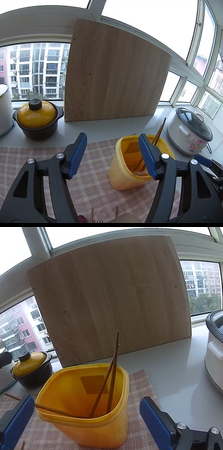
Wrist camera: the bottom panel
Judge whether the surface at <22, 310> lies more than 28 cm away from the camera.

yes

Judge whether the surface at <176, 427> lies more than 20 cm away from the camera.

no

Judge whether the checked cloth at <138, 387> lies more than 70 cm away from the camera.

no

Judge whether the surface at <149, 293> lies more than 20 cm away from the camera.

yes

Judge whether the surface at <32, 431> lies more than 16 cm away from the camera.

yes

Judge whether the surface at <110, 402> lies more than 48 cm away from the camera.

no

